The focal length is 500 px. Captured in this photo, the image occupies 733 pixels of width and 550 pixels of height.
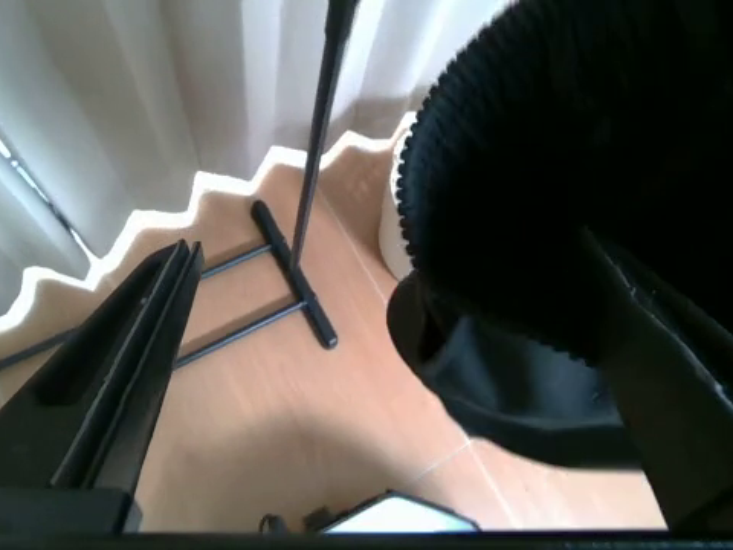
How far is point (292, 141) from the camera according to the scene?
1.23 metres

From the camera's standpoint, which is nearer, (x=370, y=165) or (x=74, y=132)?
(x=74, y=132)

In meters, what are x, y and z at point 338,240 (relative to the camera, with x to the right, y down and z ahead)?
(-0.076, -0.089, 1.289)

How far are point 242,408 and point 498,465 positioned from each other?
0.58m

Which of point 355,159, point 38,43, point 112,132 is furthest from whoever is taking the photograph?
point 355,159

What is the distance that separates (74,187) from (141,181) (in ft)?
0.47

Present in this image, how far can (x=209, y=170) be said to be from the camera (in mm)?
1169

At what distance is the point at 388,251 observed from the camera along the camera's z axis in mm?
1200

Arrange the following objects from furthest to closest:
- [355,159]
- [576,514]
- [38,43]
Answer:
[355,159], [576,514], [38,43]

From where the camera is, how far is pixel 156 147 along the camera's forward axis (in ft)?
3.16

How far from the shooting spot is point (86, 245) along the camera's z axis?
3.549 ft

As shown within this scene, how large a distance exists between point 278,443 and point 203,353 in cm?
25.8

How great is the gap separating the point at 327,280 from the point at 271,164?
32.9 centimetres

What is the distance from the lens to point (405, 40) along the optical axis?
1075 millimetres

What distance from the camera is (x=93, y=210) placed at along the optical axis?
1025 mm

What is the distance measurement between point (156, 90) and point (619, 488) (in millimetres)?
1272

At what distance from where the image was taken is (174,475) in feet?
3.29

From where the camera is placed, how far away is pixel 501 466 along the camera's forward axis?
1133 mm

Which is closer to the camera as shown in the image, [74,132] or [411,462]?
[74,132]

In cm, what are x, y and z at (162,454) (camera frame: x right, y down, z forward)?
(-42.4, 37.2, 101.6)

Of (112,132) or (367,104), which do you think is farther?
(367,104)

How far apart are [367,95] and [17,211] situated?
77.3cm

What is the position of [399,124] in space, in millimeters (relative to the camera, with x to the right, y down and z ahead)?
(86, -410, 1373)
